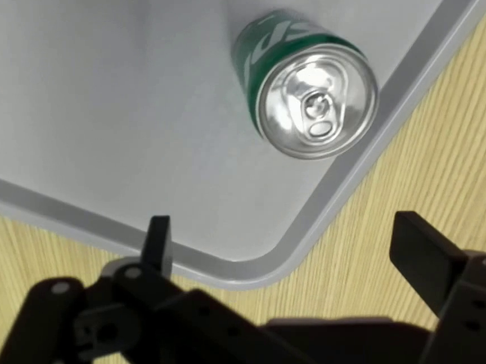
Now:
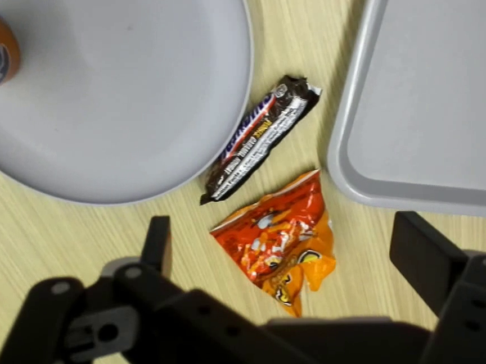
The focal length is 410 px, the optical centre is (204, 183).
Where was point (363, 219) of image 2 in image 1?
out of view
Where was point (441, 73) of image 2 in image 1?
[54, 68]
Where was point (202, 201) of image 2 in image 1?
out of view
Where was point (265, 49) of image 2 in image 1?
out of view
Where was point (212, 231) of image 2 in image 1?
out of view
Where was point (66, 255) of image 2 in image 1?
out of view
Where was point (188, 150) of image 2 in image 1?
out of view
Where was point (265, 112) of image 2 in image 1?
out of view
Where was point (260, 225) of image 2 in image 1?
out of view
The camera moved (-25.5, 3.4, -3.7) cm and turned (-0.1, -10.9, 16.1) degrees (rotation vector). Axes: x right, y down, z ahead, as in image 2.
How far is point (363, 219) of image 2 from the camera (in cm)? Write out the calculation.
In image 1: out of view, so can't triangulate
Depth: about 40.3 cm
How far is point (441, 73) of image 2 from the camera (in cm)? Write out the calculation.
In image 1: (54, 68)
Lens distortion: small
Without the rotation = (54, 68) rotated by (0.1, 10.9, -16.1) degrees = (112, 107)
Shift in x = 112 - 441 = -329 px
Pixels from centre = 112 - 204 = -92 px
Depth = (focal length * move right - pixels from centre * move ahead) / shift = (410 * (-25.5) - (-92) * (-3.7)) / (-329) = (-10455 - 340.4) / (-329) = -10795.4 / (-329) = 32.8 cm
